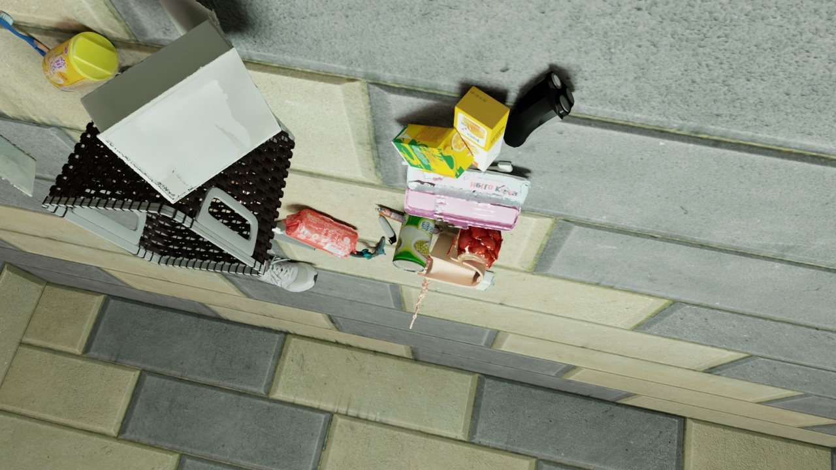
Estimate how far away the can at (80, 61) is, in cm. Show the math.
Edges: (43, 72), (116, 49)
Real span ≈ 11.1 cm
Span in the image = √((116 - 43)² + (72 - 49)²) = 77 px
Focal length ≈ 600 px
Depth = focal length · real span / span in the image = 600 · 11.1 / 77 = 86.5 cm
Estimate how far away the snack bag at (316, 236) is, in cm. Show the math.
Edges: (283, 219), (355, 250)
Real span ≈ 17.6 cm
Span in the image = √((355 - 283)² + (250 - 219)²) = 78 px
Depth = focal length · real span / span in the image = 600 · 17.6 / 78 = 135.4 cm
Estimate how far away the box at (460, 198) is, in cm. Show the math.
Edges: (405, 194), (524, 202)
Real span ≈ 20.2 cm
Span in the image = √((524 - 405)² + (202 - 194)²) = 119 px
Depth = focal length · real span / span in the image = 600 · 20.2 / 119 = 101.8 cm
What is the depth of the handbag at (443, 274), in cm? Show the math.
Edges: (411, 317), (487, 269)
Real span ≈ 18.7 cm
Span in the image = √((487 - 411)² + (317 - 269)²) = 90 px
Depth = focal length · real span / span in the image = 600 · 18.7 / 90 = 124.7 cm
